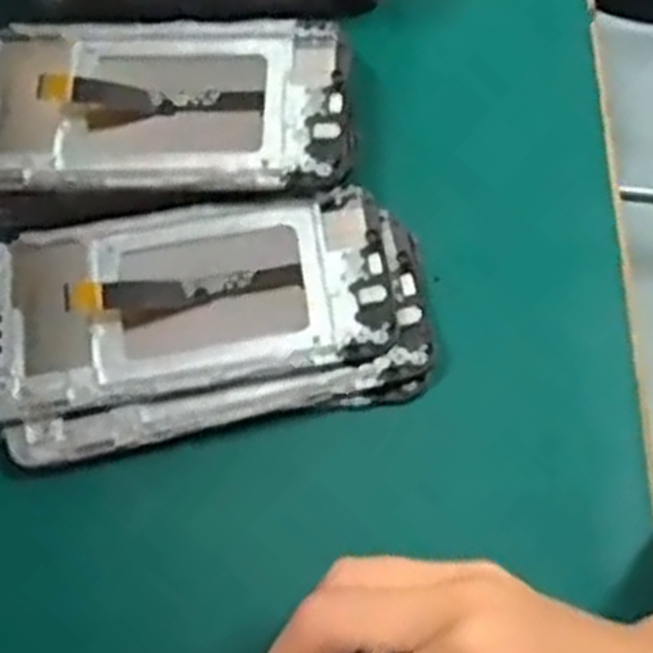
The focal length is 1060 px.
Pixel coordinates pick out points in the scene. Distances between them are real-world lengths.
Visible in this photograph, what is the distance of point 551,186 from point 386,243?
164 mm

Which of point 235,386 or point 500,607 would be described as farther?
point 235,386

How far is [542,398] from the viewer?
565 mm

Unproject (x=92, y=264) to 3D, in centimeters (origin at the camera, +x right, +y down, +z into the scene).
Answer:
(-8.9, -2.4, 41.7)

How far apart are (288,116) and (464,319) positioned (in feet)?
0.598

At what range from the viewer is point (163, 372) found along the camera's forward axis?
0.395 metres

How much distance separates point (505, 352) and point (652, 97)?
0.903 m

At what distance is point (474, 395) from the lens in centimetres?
56.1

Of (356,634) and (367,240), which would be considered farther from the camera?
(367,240)

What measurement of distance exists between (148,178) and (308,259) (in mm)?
68

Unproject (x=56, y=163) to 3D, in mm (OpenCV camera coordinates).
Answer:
(-103, -63, 419)

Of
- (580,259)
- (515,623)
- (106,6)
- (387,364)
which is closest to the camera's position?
(515,623)

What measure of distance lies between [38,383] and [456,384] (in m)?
0.236

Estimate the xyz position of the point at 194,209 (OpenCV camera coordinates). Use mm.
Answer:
(-51, -46, 421)

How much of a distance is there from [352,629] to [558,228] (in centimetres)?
31.4

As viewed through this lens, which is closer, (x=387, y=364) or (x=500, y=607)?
(x=500, y=607)

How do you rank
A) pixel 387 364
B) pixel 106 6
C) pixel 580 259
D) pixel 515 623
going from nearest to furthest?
pixel 515 623, pixel 387 364, pixel 106 6, pixel 580 259

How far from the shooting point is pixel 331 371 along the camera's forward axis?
39.2 cm

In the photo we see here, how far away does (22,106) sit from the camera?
436mm

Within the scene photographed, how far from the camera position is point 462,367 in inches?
22.04

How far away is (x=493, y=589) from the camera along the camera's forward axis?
0.296 meters

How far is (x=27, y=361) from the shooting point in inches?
15.99

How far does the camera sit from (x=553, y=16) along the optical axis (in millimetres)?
499
